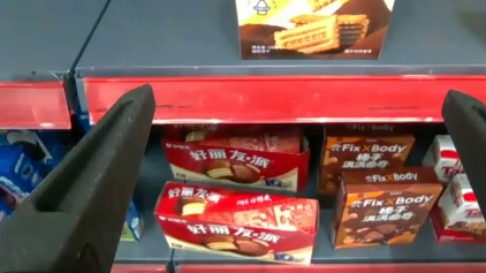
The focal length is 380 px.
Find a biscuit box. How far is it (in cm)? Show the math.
Location: (257, 226)
Edges: (156, 213), (315, 233)
Size in the image = sqrt((315 - 156)^2 + (233 - 213)^2) = 160 px
True size: about 22.1 cm
Distance = focal length * true size / size in the image = 380 * 22.1 / 160 = 52.5 cm
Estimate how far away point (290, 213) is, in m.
0.508
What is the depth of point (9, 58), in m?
0.297
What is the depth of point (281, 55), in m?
0.282
